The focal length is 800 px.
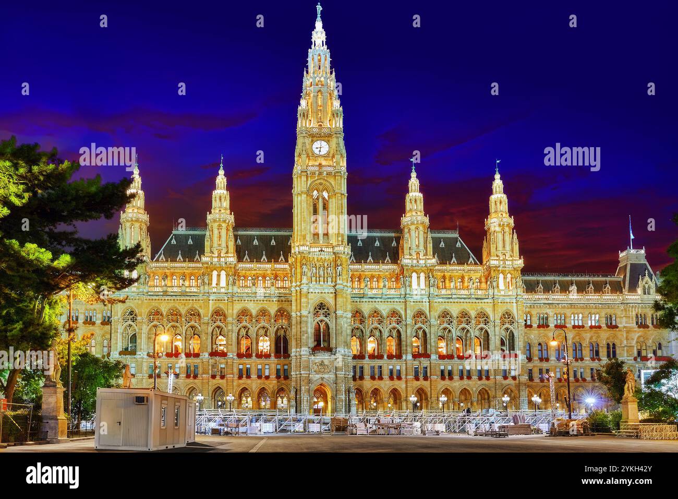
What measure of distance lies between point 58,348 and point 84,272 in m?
13.2

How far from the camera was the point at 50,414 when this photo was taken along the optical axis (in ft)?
143

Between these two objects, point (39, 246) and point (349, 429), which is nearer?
point (39, 246)

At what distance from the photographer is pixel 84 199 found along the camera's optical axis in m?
43.9

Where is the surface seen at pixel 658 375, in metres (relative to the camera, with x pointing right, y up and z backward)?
(24.09, -9.44, -59.94)

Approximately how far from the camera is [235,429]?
211 ft

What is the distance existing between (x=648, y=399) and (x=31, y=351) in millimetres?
40825

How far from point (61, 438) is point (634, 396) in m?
38.1

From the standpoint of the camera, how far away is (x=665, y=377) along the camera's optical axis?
59094mm

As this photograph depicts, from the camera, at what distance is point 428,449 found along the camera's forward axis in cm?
3716

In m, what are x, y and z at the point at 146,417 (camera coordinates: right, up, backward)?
(-8.09, -7.08, -33.50)

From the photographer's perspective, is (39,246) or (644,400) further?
(644,400)

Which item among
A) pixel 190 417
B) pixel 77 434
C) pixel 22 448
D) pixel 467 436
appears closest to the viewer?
pixel 22 448

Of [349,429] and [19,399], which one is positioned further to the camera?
[349,429]

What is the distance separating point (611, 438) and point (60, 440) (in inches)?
1280

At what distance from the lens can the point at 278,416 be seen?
78125 millimetres

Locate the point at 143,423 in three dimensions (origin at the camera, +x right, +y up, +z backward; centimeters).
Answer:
(-826, -733, -3356)

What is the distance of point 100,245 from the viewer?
45219 mm

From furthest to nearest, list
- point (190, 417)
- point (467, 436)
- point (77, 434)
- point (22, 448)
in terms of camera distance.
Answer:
point (467, 436), point (77, 434), point (190, 417), point (22, 448)

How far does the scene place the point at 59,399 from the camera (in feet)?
149

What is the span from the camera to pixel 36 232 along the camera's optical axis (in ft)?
146

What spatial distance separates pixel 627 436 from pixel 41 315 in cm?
3529

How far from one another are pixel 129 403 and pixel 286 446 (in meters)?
10.1
